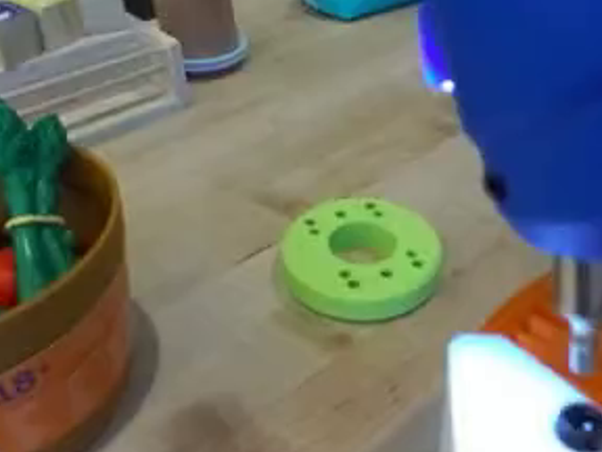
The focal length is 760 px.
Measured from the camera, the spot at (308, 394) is 362 mm away.
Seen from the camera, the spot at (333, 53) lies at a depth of 651 mm.
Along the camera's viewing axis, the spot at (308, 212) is 474 mm out.
